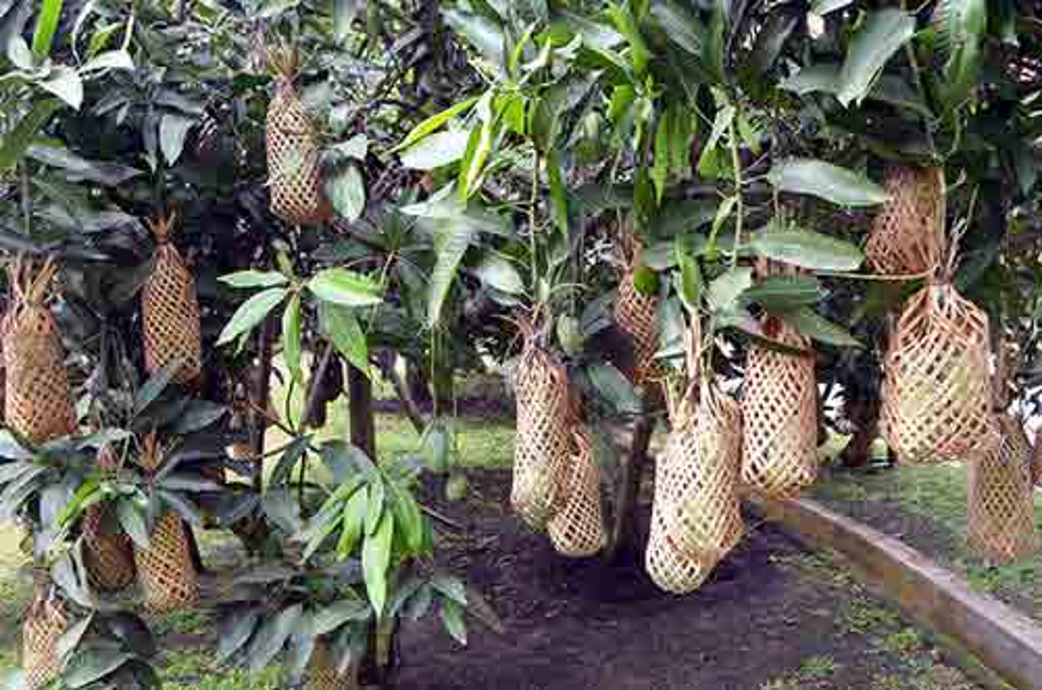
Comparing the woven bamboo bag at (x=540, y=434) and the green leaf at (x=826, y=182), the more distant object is the woven bamboo bag.
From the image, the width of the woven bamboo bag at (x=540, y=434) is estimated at 0.09 metres.
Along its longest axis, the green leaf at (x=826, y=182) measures 0.17 metres.
